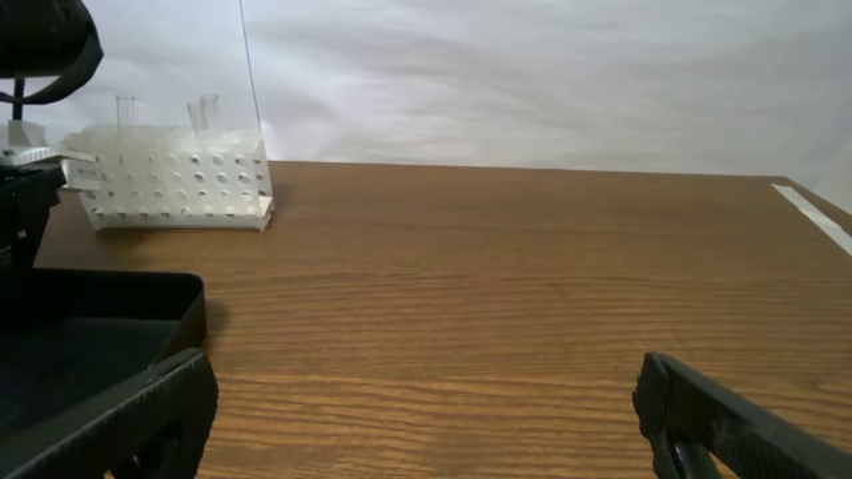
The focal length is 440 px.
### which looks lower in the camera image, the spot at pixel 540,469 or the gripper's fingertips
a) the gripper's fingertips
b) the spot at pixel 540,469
b)

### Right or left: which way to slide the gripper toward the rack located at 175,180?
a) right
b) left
b)

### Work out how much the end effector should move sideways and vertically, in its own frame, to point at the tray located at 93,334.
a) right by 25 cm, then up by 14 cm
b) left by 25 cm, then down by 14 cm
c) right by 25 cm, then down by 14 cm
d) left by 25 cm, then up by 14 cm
b)

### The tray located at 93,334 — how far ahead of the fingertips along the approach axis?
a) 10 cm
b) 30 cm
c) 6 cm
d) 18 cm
d)

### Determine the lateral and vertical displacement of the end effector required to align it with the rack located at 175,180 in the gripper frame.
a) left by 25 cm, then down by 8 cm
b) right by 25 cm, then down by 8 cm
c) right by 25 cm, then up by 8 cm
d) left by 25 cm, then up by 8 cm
a)

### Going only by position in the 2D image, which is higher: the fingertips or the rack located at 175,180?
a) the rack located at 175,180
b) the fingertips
a)

